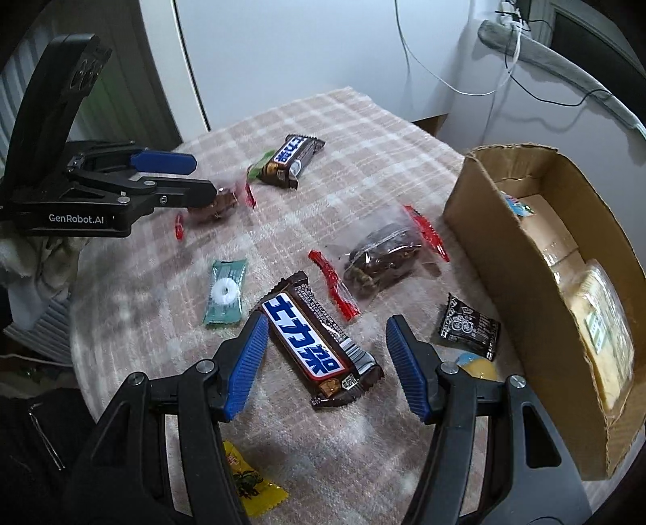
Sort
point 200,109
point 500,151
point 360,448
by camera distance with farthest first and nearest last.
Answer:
point 200,109, point 500,151, point 360,448

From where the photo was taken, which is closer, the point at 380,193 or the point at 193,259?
the point at 193,259

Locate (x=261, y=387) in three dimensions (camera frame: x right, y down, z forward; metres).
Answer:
(-0.035, 0.074, 0.123)

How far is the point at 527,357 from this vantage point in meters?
0.111

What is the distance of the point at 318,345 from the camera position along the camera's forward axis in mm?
121

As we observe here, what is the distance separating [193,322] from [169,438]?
83mm

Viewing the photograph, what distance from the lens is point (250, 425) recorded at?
4.34 inches

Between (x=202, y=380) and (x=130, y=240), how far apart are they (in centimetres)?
19.6

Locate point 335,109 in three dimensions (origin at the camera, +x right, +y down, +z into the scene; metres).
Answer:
(0.014, -0.194, 0.292)

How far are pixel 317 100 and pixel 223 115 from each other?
13.5 centimetres

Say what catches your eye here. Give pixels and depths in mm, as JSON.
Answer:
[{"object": "chocolate bar", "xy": [319, 341], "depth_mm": 122}]

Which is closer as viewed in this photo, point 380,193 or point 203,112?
point 380,193

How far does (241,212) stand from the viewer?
0.194 m

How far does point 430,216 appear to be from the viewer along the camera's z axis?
18.8 centimetres

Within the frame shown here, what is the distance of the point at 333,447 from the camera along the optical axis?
0.104 meters

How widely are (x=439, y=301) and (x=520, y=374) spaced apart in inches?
3.31

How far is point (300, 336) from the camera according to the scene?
0.123 metres

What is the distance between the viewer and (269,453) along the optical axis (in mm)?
101
